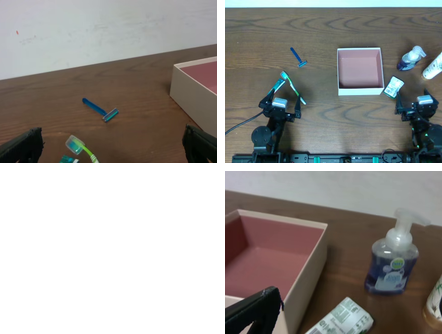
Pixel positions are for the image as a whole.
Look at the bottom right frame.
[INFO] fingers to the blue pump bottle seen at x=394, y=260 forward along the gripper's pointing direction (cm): 15.5
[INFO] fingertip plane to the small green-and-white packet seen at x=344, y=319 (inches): 3.8
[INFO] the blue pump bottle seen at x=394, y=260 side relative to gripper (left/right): right
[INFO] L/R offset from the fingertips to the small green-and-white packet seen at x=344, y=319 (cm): left 2.0
